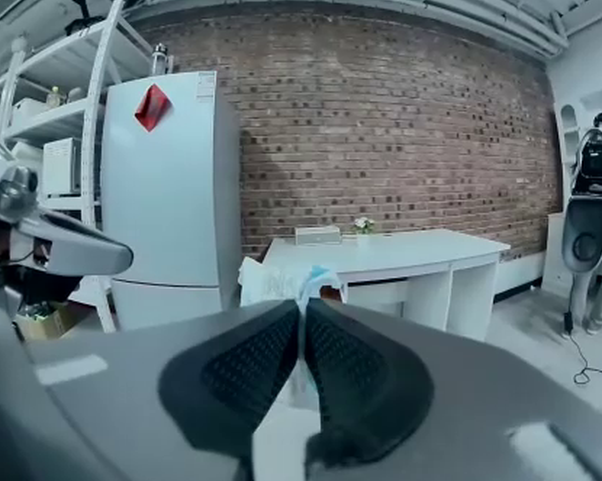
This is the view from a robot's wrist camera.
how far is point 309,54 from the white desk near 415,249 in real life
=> About 55.5 in.
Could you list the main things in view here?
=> fridge, white desk, metal shelves, potted flowers, robot gripper
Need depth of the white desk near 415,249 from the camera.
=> The depth is 39.9 in.
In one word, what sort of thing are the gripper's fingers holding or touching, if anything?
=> unclear
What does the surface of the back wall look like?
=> It is covered in reddish-brown bricks with scattered darker ones.
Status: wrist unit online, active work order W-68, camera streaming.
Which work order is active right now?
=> Work order W-68
